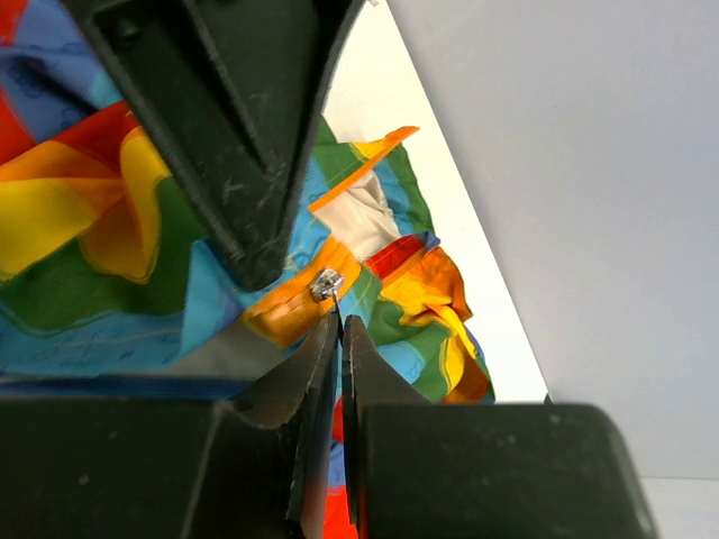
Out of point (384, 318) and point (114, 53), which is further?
point (384, 318)

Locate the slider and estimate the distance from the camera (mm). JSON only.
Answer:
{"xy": [327, 284], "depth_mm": 147}

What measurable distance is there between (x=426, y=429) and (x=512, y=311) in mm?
767

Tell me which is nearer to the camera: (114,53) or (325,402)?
(325,402)

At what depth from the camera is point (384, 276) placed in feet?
1.453

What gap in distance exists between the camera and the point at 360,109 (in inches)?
22.29

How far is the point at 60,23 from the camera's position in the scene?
300 mm

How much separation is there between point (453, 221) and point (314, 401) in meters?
0.624

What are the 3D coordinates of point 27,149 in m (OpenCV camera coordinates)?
(-0.206, -0.078, 0.269)

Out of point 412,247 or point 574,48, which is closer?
point 412,247

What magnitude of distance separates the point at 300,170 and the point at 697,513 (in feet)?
2.701

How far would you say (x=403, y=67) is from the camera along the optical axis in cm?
69.2

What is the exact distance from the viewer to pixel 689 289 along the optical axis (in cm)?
61.2

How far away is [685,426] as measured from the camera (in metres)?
0.676

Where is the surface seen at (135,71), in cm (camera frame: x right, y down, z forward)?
(-5.3, -4.9, 10.3)

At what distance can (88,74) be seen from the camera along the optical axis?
0.295 meters

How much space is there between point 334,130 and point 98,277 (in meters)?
0.329

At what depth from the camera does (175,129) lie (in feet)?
0.364
